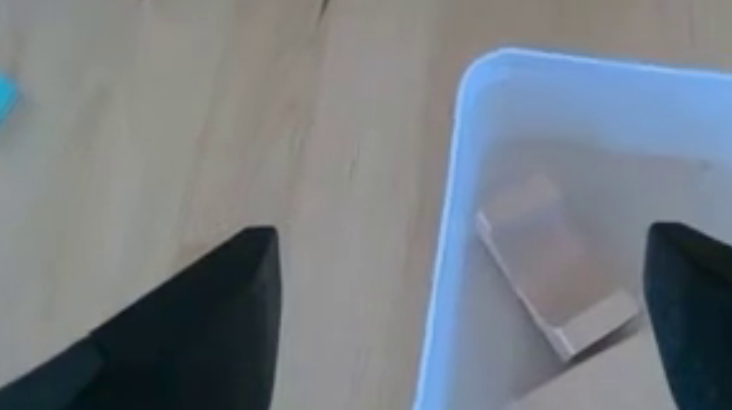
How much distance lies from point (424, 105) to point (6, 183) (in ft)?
0.61

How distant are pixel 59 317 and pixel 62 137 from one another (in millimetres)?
80

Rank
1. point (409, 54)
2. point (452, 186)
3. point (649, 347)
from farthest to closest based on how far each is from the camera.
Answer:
point (409, 54) > point (452, 186) > point (649, 347)

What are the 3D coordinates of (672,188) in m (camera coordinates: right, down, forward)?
(0.123, -0.007, 0.322)

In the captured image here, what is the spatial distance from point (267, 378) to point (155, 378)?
3.2cm

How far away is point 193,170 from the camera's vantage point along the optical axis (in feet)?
1.16

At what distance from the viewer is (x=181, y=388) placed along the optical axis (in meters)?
0.07

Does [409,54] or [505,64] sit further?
[409,54]

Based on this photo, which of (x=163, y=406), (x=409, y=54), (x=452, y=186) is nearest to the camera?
(x=163, y=406)

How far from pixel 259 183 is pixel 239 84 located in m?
0.05

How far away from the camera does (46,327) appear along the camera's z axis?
344mm

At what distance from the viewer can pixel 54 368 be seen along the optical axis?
68 mm

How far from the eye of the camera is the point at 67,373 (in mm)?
67

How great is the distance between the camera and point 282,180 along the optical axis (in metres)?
0.35

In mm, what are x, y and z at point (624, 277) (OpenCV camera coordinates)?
(101, 28, 317)

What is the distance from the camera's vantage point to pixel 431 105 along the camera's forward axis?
0.35 m

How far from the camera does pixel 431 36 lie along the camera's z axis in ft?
1.17

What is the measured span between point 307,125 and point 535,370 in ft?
0.45

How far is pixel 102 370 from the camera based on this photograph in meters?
0.07

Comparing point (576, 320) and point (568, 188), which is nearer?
point (576, 320)

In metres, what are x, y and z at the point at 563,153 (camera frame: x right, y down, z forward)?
(0.082, -0.022, 0.332)

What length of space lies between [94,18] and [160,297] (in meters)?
0.34

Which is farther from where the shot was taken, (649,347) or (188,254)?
(188,254)
